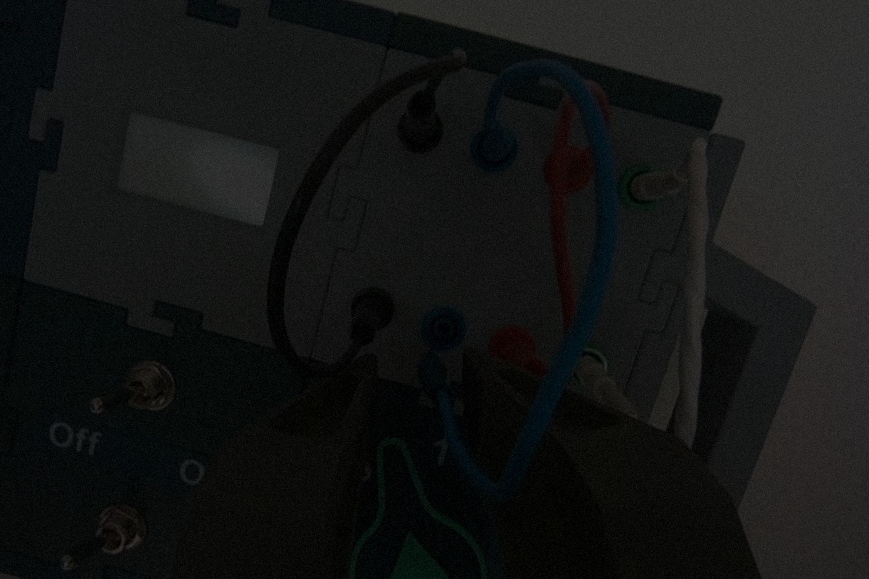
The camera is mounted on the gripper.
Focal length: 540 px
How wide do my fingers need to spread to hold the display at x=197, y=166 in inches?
1.0 in.

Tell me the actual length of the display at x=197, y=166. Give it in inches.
1.9 in.

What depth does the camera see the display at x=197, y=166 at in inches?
6.6 in.

